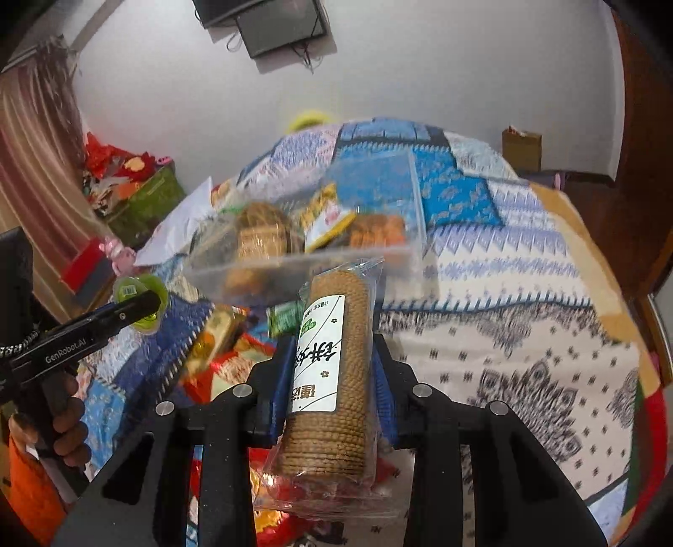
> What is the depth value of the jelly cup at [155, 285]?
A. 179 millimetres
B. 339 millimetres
A
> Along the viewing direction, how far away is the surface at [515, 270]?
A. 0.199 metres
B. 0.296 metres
A
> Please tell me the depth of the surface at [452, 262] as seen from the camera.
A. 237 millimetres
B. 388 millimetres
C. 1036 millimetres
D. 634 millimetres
A
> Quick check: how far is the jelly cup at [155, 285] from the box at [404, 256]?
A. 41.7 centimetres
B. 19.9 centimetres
B
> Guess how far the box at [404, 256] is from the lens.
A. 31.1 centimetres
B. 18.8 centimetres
B
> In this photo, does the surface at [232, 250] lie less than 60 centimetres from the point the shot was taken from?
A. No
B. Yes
B
